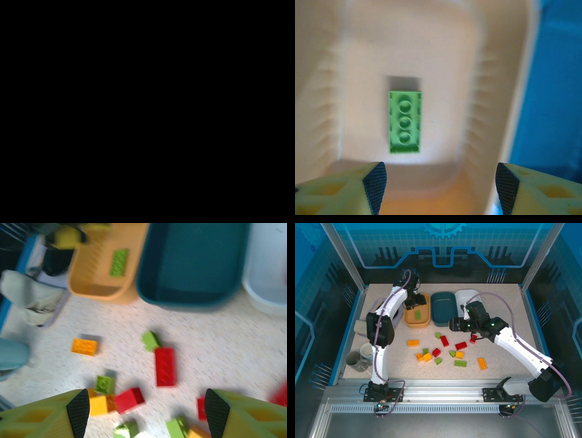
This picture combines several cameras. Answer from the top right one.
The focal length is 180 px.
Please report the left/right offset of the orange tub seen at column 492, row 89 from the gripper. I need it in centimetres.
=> About 4.5 centimetres right.
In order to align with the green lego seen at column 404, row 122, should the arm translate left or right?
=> From what I can see, left.
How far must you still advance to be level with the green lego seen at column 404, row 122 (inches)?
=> Approximately 3.2 inches.
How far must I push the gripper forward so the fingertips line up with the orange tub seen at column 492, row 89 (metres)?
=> About 0.079 metres.
